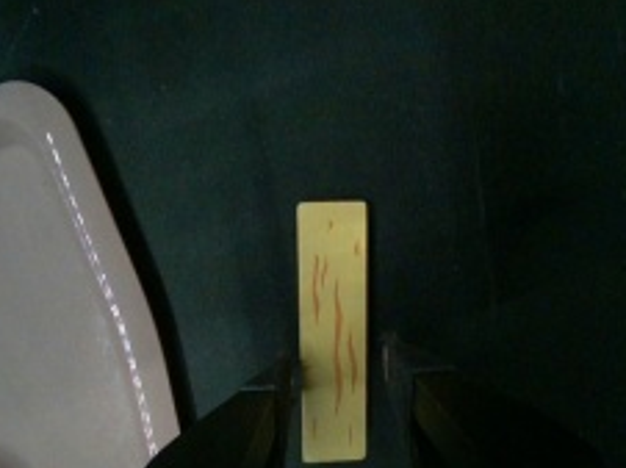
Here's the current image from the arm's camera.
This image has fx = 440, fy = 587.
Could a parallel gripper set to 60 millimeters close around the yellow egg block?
Yes.
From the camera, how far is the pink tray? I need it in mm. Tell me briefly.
The pink tray sits about 173 millimeters away.
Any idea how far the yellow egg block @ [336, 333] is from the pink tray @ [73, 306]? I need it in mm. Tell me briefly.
My estimate is 106 millimeters.
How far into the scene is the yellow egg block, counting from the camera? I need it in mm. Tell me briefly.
About 171 millimeters.
